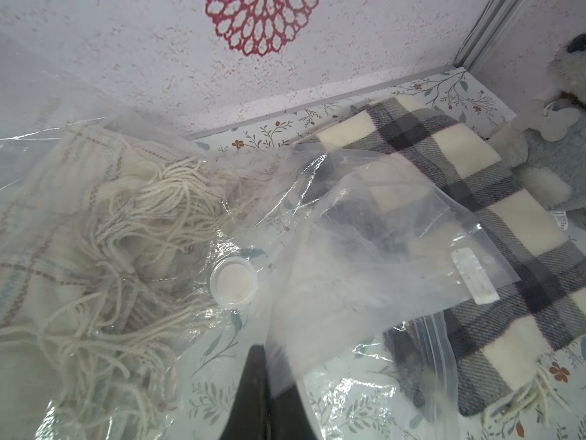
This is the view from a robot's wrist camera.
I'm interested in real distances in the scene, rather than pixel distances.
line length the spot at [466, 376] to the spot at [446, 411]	3.7 centimeters
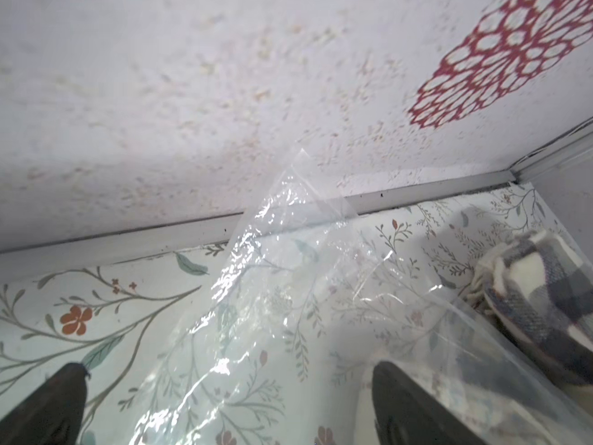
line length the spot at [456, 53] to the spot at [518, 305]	20.9 centimeters
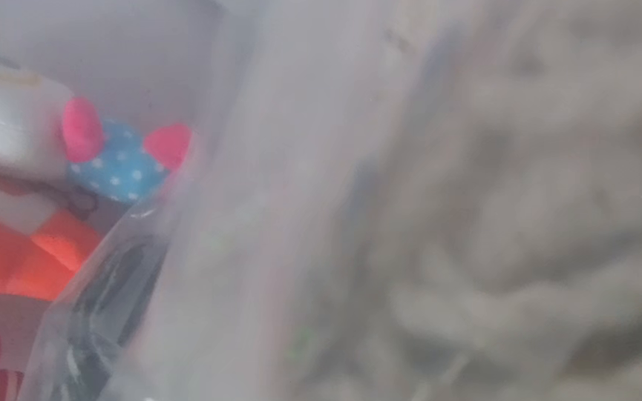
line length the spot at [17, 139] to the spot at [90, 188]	6.5 centimeters
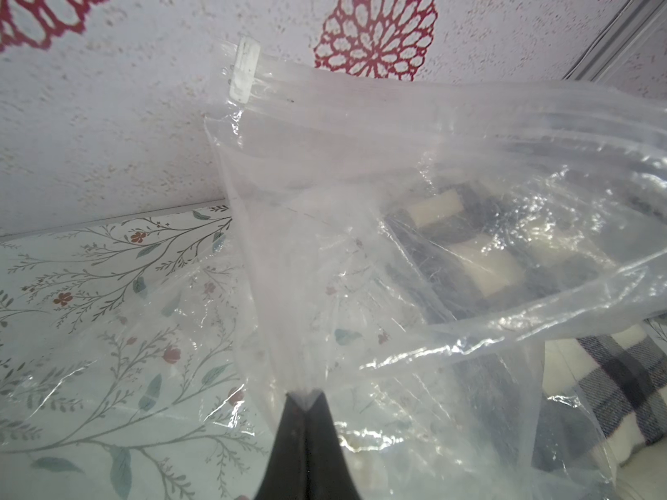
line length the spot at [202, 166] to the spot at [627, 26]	70.3 centimeters
